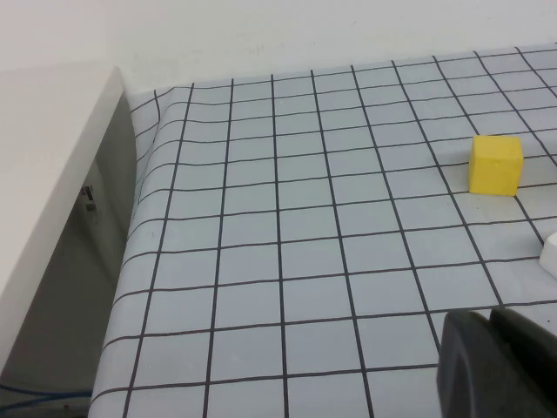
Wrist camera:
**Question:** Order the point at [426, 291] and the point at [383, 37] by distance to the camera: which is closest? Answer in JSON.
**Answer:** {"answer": "point at [426, 291]"}

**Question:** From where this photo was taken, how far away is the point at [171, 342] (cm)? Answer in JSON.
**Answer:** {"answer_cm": 39.1}

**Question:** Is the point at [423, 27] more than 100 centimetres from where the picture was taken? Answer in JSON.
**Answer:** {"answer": false}

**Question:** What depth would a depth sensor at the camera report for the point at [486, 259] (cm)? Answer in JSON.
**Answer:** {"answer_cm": 42.8}

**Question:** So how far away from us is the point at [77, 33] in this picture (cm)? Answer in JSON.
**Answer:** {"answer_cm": 68.5}

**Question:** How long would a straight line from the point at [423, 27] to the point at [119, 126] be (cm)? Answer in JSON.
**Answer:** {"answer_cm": 43.0}

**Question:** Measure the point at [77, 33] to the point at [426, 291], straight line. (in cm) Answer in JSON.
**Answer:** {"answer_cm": 54.8}

